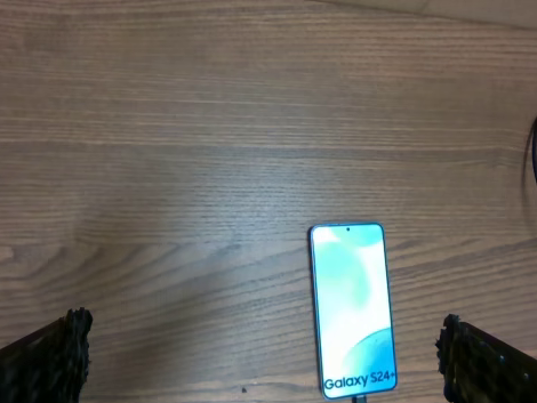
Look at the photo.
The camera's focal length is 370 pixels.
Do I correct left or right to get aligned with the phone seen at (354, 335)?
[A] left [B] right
B
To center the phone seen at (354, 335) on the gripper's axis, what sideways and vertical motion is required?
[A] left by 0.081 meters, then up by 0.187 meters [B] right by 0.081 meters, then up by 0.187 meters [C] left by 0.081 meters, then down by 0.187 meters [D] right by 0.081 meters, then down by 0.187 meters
D
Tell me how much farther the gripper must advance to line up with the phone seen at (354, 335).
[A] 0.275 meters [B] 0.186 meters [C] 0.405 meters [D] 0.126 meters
B
